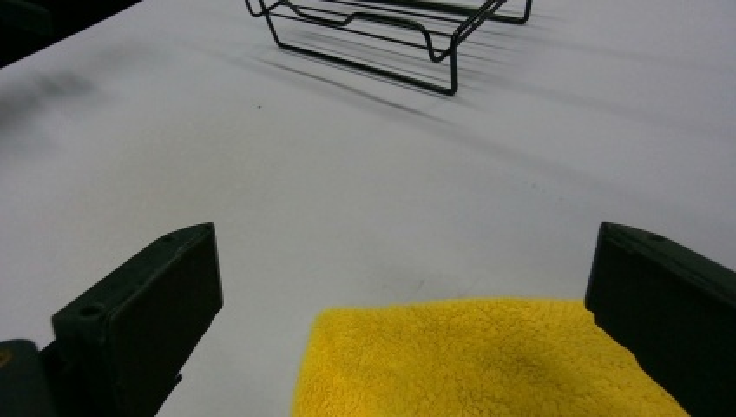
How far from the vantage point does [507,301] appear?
6.01 inches

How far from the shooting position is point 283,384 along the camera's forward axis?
155 mm

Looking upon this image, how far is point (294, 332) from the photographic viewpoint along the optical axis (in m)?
0.169

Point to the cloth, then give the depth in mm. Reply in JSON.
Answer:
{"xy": [476, 360], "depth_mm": 139}

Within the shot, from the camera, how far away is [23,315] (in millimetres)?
208

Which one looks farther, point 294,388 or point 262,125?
point 262,125

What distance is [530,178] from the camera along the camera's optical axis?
0.200 m

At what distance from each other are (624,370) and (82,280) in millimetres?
268

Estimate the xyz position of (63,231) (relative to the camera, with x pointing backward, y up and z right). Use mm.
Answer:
(-248, -16, -201)

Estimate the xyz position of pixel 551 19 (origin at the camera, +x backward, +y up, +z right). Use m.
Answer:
(-0.298, 0.150, 0.146)

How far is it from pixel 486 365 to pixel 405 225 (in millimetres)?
80

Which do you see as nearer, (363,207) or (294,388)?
(294,388)

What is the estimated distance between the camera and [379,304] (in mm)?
170

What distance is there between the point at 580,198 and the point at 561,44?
0.491 ft

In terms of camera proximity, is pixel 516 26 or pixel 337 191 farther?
pixel 516 26

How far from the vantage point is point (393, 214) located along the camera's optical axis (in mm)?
203

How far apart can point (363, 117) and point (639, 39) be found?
0.199 meters

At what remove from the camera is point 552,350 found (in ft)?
0.452
